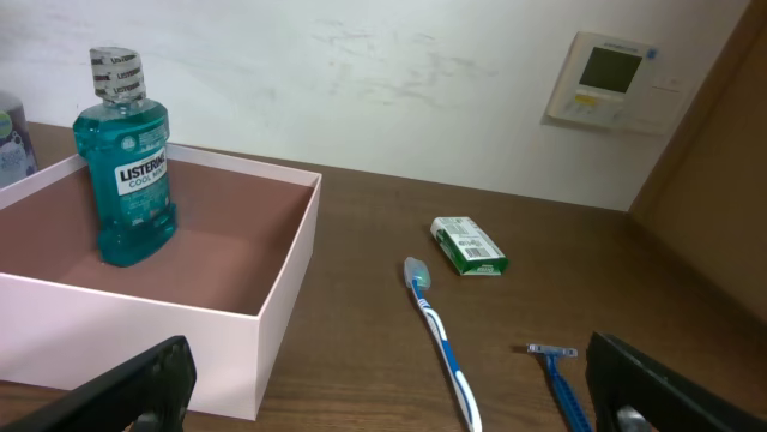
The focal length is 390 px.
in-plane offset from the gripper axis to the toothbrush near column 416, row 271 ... right 0.035 metres and down 0.146 metres
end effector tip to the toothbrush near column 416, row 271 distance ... 0.304 metres
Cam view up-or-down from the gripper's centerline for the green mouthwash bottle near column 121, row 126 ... up
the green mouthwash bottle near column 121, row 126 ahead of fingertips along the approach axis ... 0.213 metres
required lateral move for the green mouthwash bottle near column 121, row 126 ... left
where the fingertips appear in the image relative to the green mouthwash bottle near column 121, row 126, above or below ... below
